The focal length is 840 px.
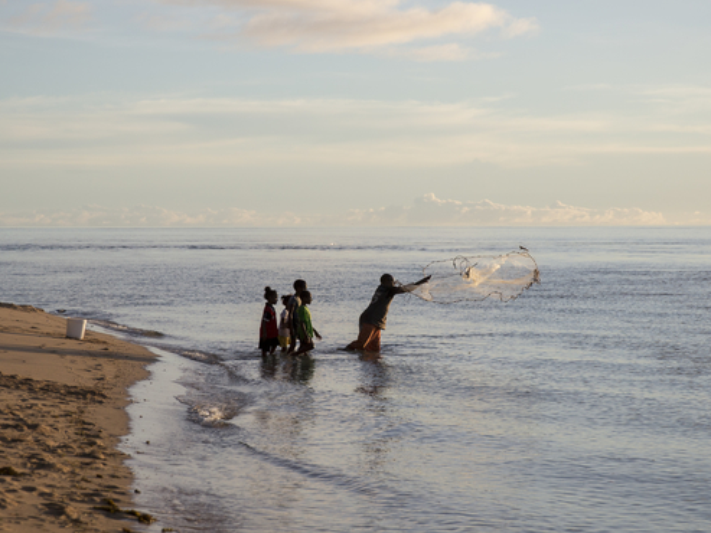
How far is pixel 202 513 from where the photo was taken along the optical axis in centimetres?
889

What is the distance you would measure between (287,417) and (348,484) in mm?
4401

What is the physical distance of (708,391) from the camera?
18.4m

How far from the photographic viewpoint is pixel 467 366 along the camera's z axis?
71.4 feet

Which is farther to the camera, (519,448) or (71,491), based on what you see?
(519,448)

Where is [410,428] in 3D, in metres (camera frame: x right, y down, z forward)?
(0.93, 2.74, 14.08)

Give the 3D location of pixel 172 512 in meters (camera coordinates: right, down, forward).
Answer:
(-1.91, 2.57, 8.78)

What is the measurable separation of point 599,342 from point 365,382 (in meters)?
11.5

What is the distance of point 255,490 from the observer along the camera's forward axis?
32.9 feet

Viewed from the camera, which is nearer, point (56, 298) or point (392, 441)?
point (392, 441)

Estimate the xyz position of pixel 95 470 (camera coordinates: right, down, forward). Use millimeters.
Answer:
(-3025, 2388, 9841)

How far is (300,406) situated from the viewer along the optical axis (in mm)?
15786

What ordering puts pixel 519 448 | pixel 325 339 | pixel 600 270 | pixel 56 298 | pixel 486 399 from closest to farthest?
pixel 519 448 → pixel 486 399 → pixel 325 339 → pixel 56 298 → pixel 600 270

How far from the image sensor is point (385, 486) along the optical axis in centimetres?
1048

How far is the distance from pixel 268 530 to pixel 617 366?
15.5m

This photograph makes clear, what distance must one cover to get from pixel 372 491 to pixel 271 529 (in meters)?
1.95

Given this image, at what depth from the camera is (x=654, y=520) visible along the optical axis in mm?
9278

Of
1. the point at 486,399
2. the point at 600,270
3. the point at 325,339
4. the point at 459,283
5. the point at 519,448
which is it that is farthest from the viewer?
the point at 600,270

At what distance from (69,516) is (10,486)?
0.99 m

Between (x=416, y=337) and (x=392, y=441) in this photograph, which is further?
(x=416, y=337)

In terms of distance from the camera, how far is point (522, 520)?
919cm

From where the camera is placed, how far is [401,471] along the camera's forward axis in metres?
11.2

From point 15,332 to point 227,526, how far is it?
14912 millimetres
